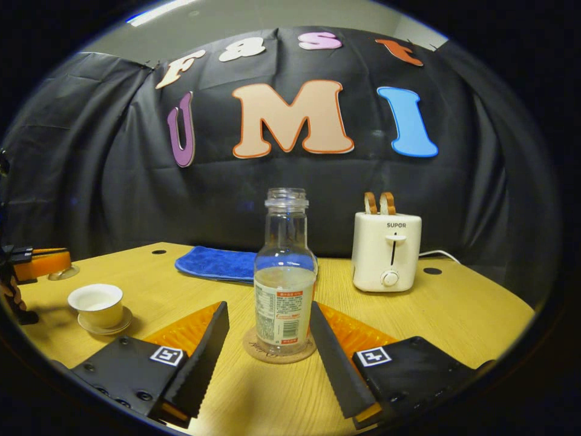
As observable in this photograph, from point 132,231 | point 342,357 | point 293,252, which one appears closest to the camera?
point 342,357

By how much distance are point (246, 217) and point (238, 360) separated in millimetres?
502

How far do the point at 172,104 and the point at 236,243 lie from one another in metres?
0.784

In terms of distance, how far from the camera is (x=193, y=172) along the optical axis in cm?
63.6

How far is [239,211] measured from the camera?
617mm

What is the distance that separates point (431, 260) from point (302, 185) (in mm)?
485

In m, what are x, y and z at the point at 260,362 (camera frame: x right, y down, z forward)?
(-0.028, 0.178, 0.154)

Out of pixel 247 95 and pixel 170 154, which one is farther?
pixel 170 154

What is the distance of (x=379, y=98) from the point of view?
1.496 feet

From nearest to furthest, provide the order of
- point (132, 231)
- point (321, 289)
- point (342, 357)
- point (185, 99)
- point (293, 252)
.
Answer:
1. point (342, 357)
2. point (293, 252)
3. point (321, 289)
4. point (185, 99)
5. point (132, 231)

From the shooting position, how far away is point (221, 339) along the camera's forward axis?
4.03 inches

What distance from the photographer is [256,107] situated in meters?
0.544

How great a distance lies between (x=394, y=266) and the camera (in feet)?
0.992

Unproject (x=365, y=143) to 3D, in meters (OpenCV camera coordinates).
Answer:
(0.220, -0.240, 0.493)

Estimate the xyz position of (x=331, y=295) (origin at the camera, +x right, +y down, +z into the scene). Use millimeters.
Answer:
(82, 166, 339)

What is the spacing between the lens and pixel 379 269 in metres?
0.314

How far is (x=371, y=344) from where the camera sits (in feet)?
0.262

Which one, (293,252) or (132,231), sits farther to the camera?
(132,231)

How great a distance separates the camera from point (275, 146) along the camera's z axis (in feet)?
1.814

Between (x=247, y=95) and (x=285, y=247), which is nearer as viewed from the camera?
(x=285, y=247)

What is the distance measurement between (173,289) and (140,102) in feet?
3.750

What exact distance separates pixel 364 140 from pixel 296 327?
21.24 inches

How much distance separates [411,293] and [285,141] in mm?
548
